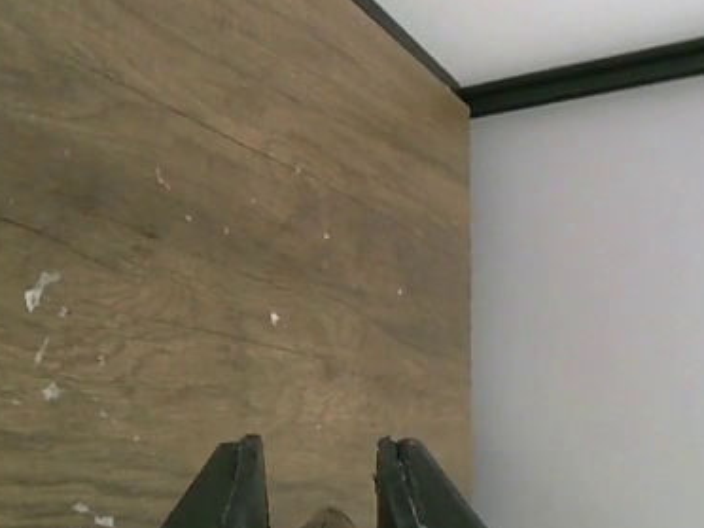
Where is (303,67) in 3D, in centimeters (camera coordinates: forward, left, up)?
(53.0, 3.5, 14.3)

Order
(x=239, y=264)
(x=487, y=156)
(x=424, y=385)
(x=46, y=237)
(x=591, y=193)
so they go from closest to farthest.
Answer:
(x=46, y=237)
(x=239, y=264)
(x=424, y=385)
(x=591, y=193)
(x=487, y=156)

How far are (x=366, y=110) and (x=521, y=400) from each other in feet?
1.129

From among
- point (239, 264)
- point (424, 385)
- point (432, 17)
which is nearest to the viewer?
point (239, 264)

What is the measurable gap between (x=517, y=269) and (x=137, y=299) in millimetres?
503

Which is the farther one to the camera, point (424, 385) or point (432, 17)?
point (432, 17)

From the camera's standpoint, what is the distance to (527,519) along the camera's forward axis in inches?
29.02

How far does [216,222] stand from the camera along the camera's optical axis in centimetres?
43.6

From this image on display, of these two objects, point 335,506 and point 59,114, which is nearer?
point 59,114

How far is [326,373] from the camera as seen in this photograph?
52.3 cm

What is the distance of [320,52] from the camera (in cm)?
55.0

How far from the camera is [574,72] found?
791 millimetres

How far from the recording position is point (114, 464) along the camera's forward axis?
1.175 ft

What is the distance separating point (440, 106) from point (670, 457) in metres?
0.386

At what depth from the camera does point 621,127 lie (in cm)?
77.2

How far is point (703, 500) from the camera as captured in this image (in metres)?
0.669

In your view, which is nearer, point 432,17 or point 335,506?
point 335,506

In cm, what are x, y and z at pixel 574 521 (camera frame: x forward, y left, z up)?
(71.6, -20.6, -23.9)

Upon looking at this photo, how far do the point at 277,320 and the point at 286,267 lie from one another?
37mm

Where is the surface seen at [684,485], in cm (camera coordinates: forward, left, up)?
(67.8, -29.2, -19.4)

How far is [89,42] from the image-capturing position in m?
0.362

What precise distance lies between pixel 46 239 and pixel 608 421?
56.5 centimetres

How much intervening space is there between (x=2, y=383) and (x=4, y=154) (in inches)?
3.90
